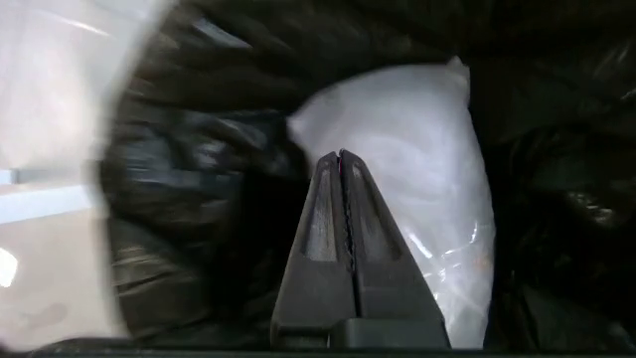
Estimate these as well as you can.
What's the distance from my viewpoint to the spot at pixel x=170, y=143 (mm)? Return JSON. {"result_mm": 133}
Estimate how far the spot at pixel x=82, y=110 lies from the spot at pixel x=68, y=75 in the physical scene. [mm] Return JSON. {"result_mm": 72}
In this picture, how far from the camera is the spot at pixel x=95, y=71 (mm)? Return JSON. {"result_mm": 539}
